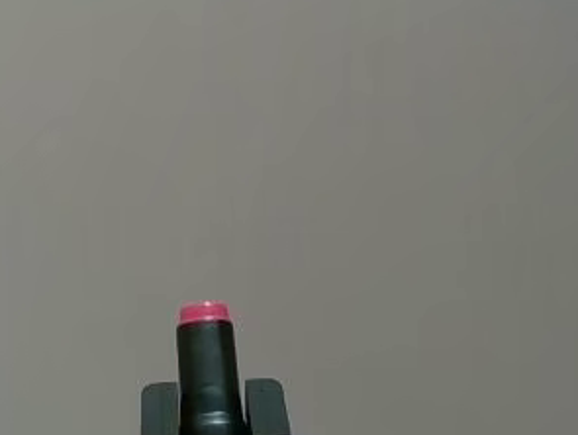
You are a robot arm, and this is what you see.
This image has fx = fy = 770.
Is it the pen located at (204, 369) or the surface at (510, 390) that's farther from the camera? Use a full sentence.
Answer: Between the surface at (510, 390) and the pen located at (204, 369), the one that lies farther from the camera is the surface at (510, 390).
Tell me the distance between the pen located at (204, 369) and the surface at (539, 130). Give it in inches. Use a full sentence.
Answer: The distance of the pen located at (204, 369) from the surface at (539, 130) is about 5.8 inches.
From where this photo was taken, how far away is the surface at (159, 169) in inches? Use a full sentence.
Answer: The surface at (159, 169) appears at a camera distance of 10.6 inches.
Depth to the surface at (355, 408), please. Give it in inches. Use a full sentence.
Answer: The camera depth at the surface at (355, 408) is 10.9 inches.
